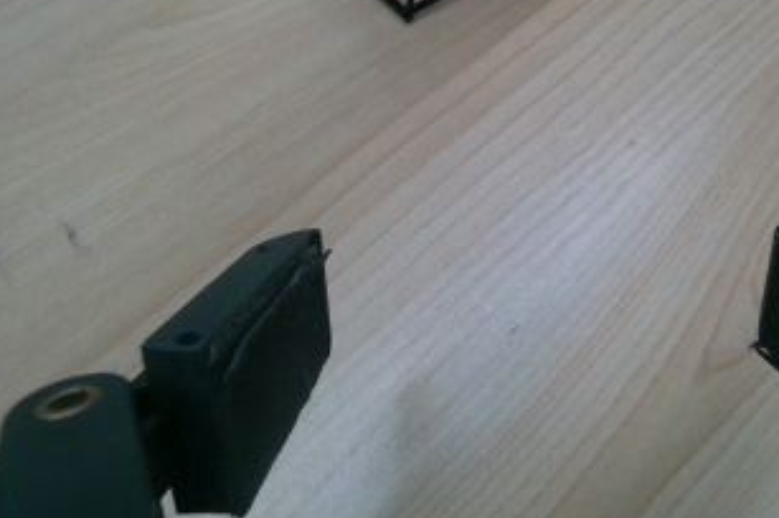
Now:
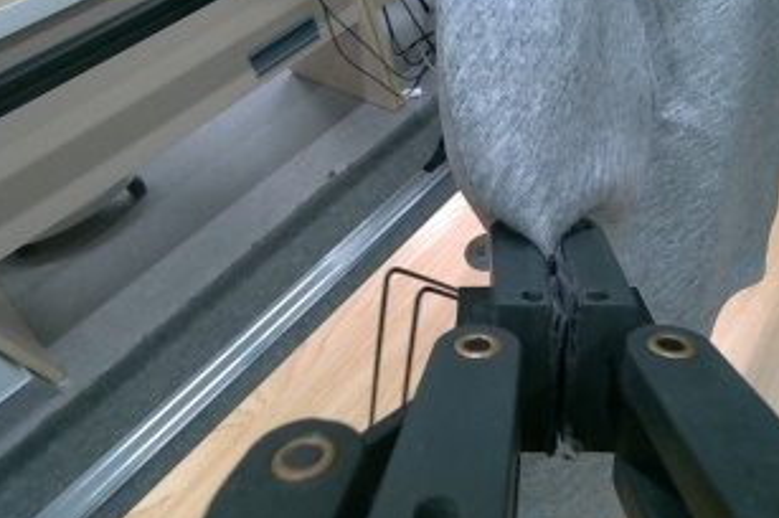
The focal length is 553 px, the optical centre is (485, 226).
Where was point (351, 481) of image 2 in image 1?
on the gripper
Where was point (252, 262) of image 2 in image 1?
out of view
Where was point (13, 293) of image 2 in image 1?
out of view
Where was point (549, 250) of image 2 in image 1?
moved
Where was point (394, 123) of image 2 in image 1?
out of view
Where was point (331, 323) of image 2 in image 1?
out of view
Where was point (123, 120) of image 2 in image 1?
out of view
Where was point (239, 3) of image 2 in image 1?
out of view
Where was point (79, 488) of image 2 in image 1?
out of view
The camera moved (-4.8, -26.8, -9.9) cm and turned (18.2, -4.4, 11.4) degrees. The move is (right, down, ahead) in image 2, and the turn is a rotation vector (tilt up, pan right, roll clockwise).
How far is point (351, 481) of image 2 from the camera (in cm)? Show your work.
Same point in image 1: it moves with the camera, so can't triangulate
Depth ≈ 5.3 cm
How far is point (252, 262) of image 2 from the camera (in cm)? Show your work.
Same point in image 1: out of view, so can't triangulate
Depth ≈ 141.1 cm
